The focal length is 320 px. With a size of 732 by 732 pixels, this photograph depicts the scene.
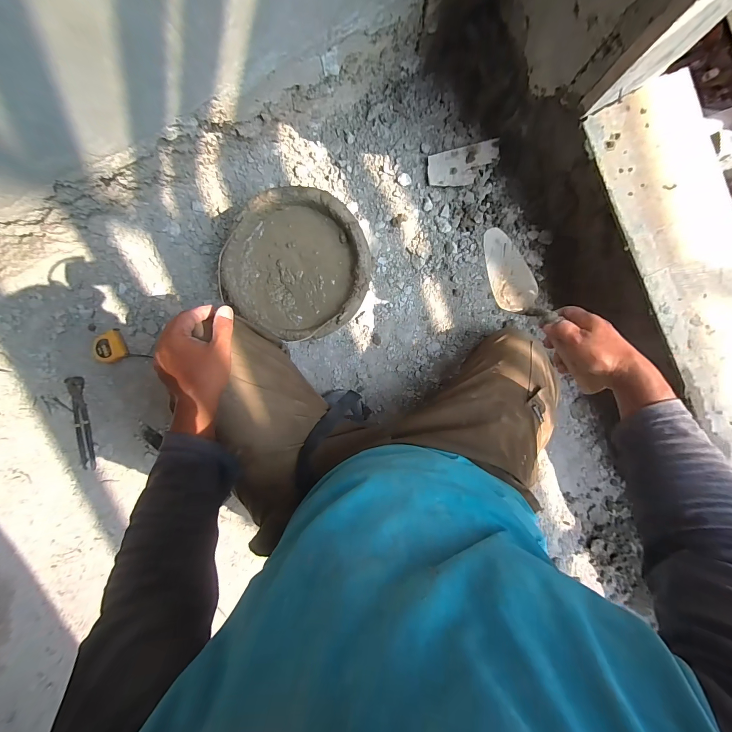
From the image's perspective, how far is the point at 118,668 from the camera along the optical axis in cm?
25.6

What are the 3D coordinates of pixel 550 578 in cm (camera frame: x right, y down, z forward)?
(13.4, 15.5, 23.6)

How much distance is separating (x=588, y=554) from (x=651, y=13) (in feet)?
3.19

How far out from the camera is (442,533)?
283mm

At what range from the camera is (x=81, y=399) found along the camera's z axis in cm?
74.8

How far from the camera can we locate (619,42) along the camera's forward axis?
1.224 ft

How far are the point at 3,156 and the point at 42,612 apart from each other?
1.03 metres

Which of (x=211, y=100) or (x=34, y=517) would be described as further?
(x=34, y=517)

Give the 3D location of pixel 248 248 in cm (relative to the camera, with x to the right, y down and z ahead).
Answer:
(-20.3, -20.3, 56.2)

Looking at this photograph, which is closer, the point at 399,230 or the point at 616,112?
the point at 616,112

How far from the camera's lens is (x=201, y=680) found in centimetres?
21.6

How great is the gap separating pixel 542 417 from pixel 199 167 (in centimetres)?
76.3

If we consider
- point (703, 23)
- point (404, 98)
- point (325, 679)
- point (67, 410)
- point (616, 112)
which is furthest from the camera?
point (67, 410)

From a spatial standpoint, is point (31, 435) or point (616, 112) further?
point (31, 435)

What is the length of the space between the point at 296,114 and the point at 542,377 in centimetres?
66.7

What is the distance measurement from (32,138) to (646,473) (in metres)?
0.83

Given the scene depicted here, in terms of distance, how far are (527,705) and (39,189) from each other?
777 mm

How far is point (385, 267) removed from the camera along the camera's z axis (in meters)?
0.69

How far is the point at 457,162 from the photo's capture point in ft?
2.08

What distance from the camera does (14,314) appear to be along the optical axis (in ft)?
2.28

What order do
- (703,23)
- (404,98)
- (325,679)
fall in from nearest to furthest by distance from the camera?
(325,679) < (703,23) < (404,98)

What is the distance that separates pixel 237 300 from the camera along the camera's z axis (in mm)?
561

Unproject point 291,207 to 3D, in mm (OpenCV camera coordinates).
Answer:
(-128, -270, 552)
